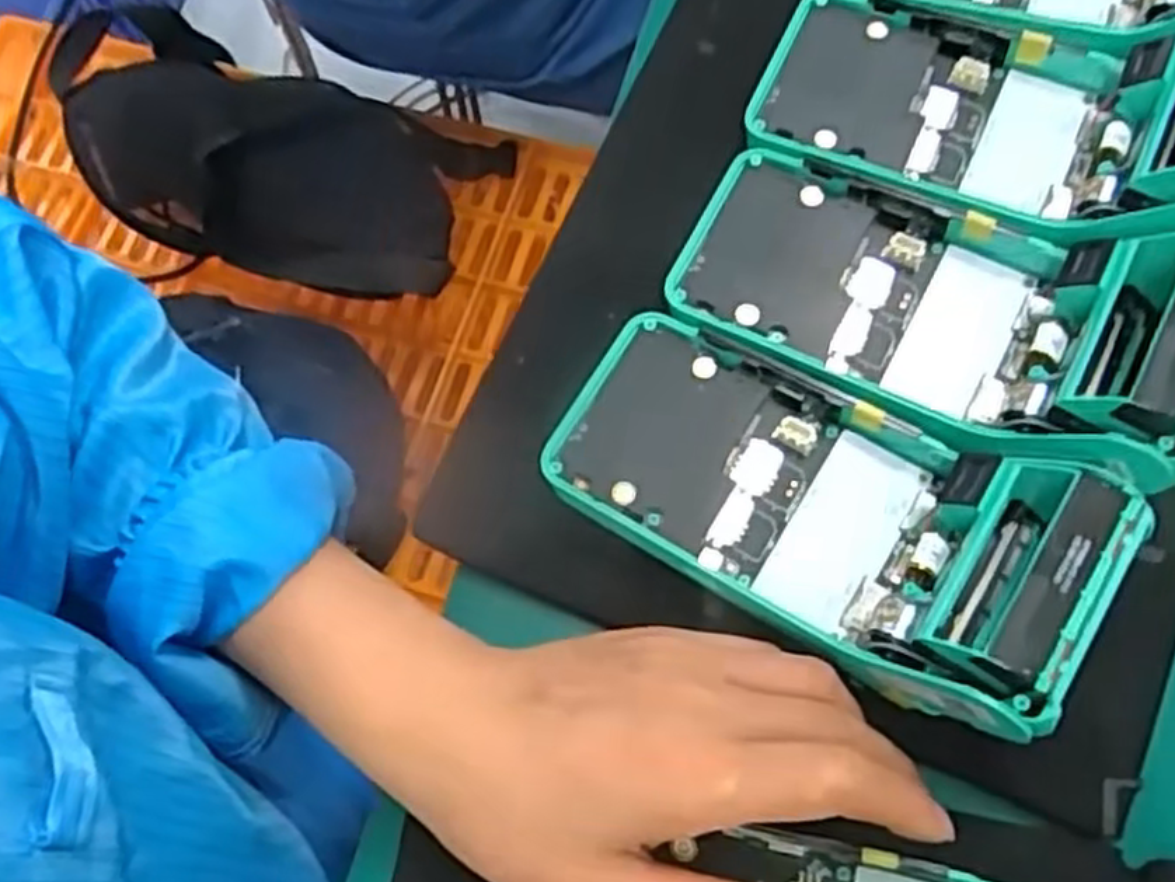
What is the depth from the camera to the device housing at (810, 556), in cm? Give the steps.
Opposite edges: (554, 428), (1104, 622)
Physical span across the view: about 17.8 cm
Span in the image = sqrt((1104 - 554)^2 + (622 - 428)^2) = 583 px
Focal length: about 1010 px
Distance = focal length * physical span / span in the image = 1010 * 17.8 / 583 = 30.8 cm
